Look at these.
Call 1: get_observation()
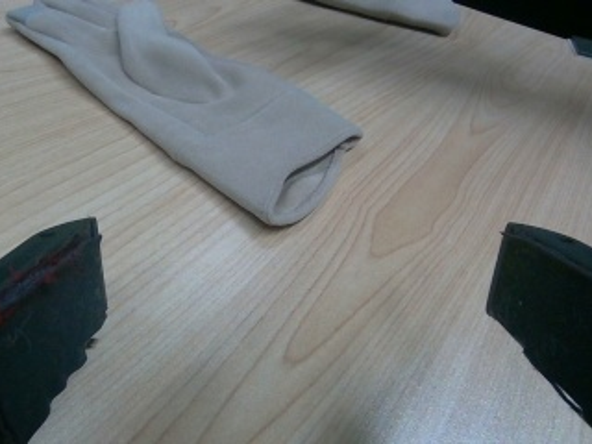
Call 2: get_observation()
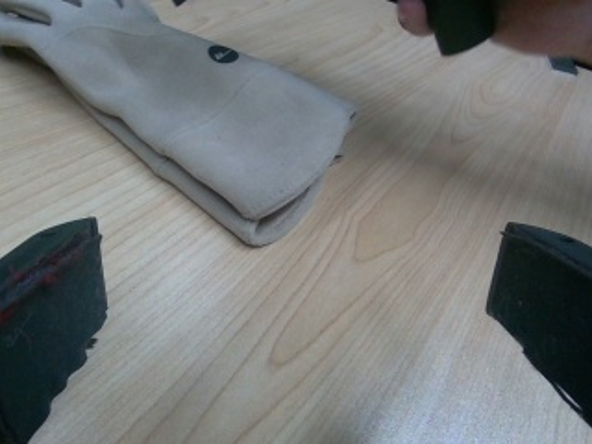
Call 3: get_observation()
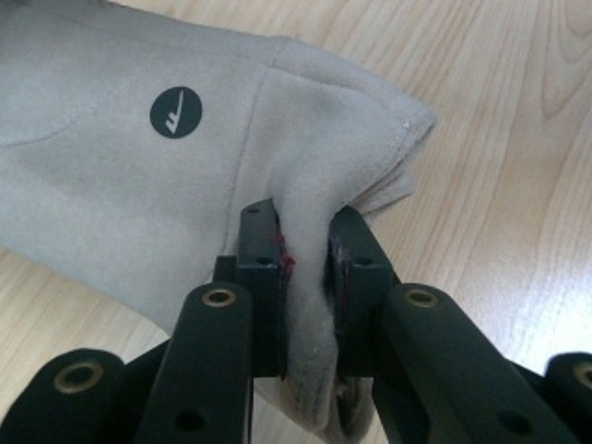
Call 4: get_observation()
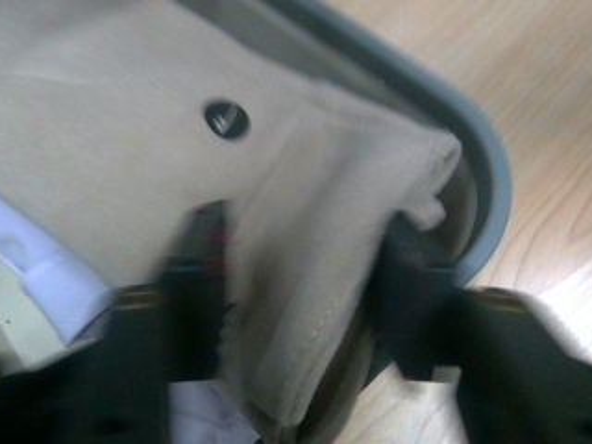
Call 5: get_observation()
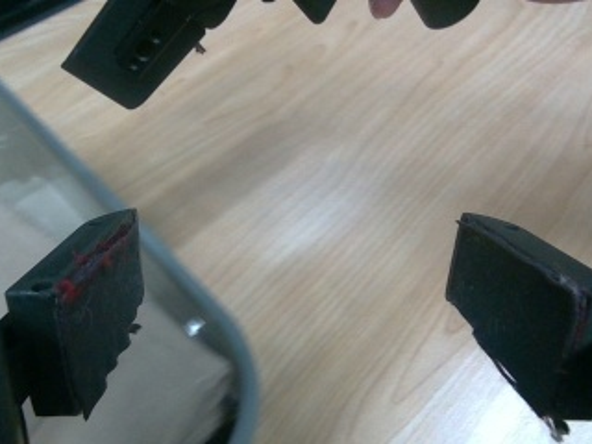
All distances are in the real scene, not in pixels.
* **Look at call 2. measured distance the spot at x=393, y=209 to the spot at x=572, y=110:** 0.222 m.
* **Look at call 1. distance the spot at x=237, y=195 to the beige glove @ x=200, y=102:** 0.082 m.
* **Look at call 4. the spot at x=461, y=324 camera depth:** 0.071 m.
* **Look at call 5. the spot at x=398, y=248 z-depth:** 0.256 m.
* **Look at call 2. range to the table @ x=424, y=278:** 0.168 m.
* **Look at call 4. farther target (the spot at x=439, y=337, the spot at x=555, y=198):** The spot at x=555, y=198.
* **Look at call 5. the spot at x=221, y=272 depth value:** 0.244 m.
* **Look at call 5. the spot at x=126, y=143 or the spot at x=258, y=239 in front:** The spot at x=258, y=239.
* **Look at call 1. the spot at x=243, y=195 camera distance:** 0.171 m.
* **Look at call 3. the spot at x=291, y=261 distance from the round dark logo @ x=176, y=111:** 0.069 m.
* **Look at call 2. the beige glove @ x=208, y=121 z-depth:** 0.180 m.
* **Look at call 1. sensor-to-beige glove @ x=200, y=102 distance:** 0.223 m.
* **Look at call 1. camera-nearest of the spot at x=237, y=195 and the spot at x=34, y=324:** The spot at x=34, y=324.
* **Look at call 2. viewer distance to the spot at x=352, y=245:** 0.173 m.
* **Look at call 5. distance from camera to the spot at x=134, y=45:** 0.108 m.
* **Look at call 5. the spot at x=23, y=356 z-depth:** 0.060 m.
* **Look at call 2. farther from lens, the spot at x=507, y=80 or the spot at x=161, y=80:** The spot at x=507, y=80.
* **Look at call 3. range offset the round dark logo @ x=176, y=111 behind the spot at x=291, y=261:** 0.036 m.
